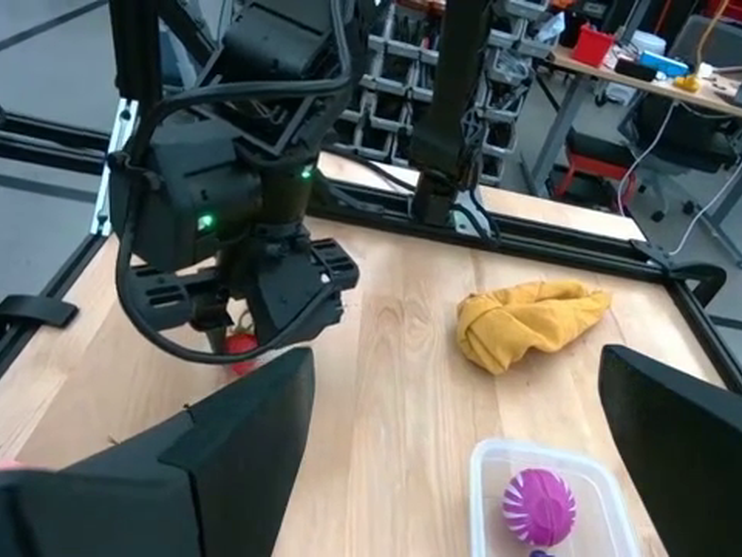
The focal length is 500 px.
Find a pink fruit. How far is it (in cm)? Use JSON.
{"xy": [540, 505], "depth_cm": 36.4}
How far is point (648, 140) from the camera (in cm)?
257.5
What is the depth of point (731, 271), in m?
2.717
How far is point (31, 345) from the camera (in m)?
0.412
